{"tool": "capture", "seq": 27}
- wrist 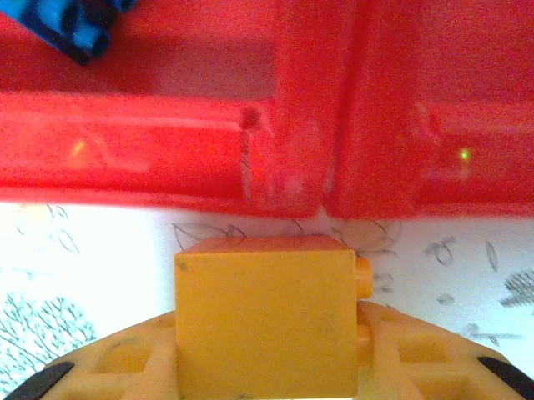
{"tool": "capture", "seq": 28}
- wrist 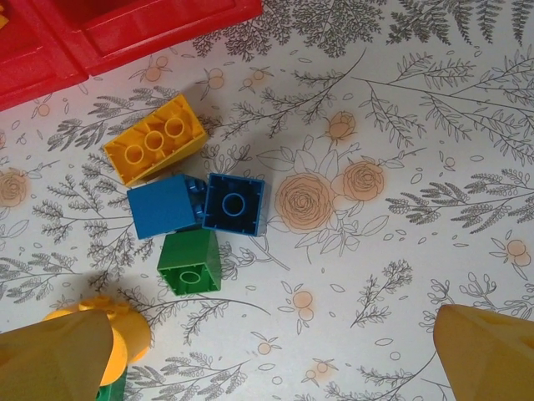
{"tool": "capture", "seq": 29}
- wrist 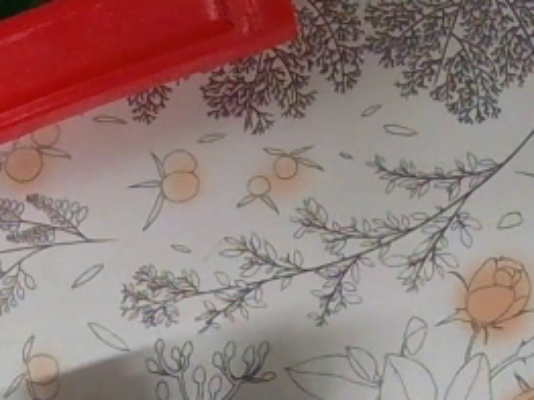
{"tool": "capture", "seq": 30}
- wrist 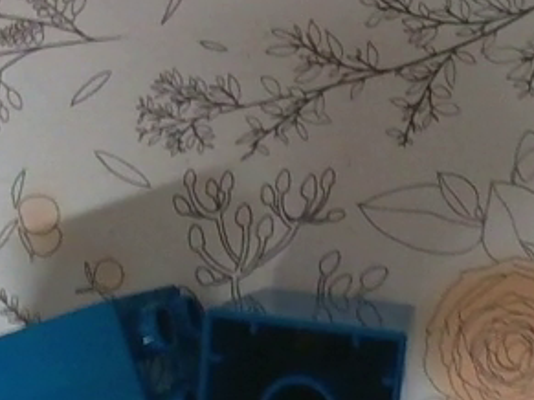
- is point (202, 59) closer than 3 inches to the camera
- nope
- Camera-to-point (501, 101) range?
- about 5.6 inches
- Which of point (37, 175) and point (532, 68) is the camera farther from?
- point (37, 175)
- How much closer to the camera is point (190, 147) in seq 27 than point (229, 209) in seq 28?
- 5.0 inches
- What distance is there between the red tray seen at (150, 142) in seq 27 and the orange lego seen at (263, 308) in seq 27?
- about 1.5 inches
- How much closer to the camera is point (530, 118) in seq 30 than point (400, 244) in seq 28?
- 2.7 inches
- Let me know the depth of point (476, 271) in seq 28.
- about 8.1 inches
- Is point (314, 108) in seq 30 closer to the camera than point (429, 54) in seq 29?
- yep
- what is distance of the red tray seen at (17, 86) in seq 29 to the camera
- about 7.9 inches
